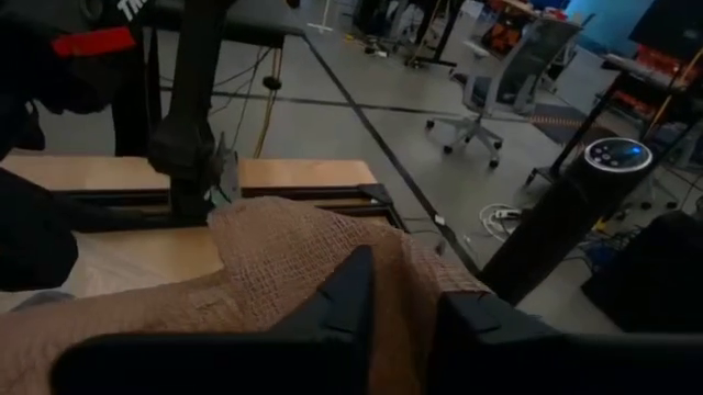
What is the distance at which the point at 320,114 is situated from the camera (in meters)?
2.68

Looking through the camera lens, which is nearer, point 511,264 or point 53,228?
point 53,228

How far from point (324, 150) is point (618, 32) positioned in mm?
4226

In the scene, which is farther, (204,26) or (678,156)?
(678,156)

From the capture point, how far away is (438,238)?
6.428ft

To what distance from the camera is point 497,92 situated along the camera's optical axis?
245.7cm

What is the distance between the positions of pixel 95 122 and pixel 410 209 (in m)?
1.80

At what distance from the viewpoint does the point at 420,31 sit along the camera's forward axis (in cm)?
421.5

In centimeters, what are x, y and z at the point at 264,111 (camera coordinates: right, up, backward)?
(-63.4, 61.2, -248.0)

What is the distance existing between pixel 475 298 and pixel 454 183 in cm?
246.4

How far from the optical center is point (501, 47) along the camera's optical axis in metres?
4.78

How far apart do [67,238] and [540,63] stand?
2.78 m

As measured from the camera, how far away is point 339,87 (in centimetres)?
315.0

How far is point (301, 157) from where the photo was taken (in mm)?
2195

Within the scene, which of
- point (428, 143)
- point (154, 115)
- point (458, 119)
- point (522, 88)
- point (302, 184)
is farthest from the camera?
point (458, 119)

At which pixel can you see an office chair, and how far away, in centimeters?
(497,88), 242.5 centimeters

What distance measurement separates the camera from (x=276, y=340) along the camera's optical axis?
0.112ft

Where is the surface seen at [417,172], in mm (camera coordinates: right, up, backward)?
(430, 177, -2423)
